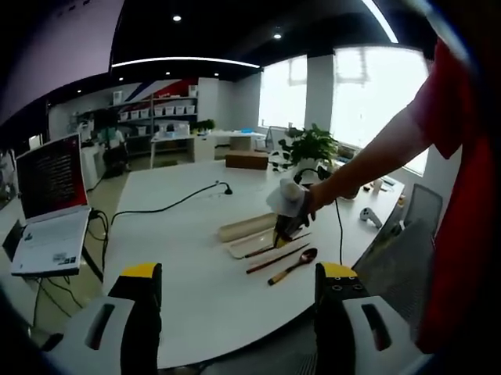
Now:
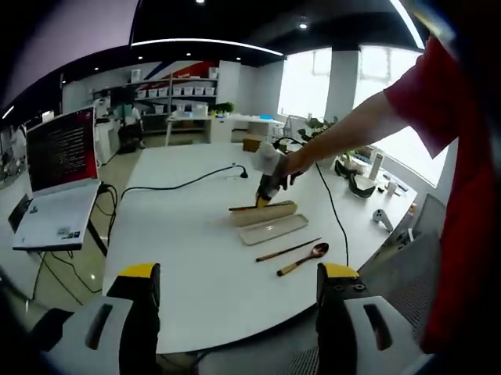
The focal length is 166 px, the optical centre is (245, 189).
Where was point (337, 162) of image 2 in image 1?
[319, 167]
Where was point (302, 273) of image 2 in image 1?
[293, 280]
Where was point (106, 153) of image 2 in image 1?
[93, 178]
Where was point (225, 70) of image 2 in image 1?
[204, 87]
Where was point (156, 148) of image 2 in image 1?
[141, 171]
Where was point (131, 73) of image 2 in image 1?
[113, 95]
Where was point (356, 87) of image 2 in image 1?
[333, 92]
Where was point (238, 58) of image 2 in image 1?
[216, 74]
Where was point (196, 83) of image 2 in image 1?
[177, 102]
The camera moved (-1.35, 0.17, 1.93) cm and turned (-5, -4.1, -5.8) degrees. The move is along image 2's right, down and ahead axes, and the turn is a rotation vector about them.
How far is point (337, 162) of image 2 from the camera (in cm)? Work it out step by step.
In image 1: (319, 167)
Lens distortion: too large to triangulate
Depth by eye ≈ 103.1 cm
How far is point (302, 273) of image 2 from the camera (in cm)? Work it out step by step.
In image 1: (293, 280)
Lens distortion: too large to triangulate
Depth by eye ≈ 35.1 cm
